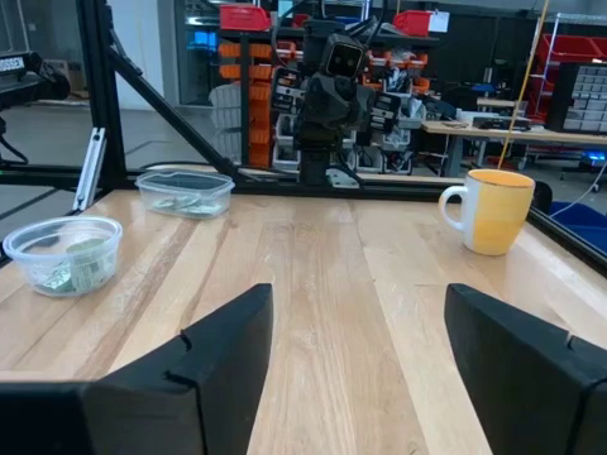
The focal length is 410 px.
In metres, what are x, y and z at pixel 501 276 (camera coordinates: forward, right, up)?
(0.497, 0.243, -0.060)

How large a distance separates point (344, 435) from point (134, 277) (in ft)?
0.96

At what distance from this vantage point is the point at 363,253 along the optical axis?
541 millimetres

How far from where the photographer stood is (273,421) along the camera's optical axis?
0.28 m

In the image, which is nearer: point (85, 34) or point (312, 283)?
point (312, 283)

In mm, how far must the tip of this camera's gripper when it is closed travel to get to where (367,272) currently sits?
389

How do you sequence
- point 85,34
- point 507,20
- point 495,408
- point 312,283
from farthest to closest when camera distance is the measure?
point 507,20 → point 85,34 → point 312,283 → point 495,408

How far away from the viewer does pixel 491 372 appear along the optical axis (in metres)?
0.08

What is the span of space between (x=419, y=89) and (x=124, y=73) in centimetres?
215.8

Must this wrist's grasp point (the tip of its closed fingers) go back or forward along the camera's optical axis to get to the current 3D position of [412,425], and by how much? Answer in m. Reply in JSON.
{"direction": "forward", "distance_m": 0.172}

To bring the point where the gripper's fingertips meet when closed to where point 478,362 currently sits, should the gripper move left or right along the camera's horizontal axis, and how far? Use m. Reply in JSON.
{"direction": "right", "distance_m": 0.023}

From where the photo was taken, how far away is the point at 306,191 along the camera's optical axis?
2.468 ft

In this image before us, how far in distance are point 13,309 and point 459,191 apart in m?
0.52

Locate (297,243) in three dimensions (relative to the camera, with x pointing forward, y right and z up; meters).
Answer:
(0.562, -0.007, -0.022)

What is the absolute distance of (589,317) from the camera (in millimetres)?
419

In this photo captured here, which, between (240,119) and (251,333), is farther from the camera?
(240,119)

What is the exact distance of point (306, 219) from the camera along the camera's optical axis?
0.65 m

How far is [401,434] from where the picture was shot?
273 millimetres

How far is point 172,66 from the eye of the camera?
4.98 metres

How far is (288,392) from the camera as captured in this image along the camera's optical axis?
304 mm

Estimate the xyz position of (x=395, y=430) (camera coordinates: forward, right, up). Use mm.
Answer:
(275, 62, -138)

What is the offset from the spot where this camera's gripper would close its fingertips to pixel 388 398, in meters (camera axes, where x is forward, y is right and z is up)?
(0.194, 0.049, -0.107)

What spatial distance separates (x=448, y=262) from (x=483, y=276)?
0.160 ft

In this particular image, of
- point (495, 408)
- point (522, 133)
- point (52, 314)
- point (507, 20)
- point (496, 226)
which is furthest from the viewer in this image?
point (507, 20)

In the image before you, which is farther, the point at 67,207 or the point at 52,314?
the point at 67,207

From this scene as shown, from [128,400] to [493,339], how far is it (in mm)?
69

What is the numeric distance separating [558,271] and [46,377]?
1.849 ft
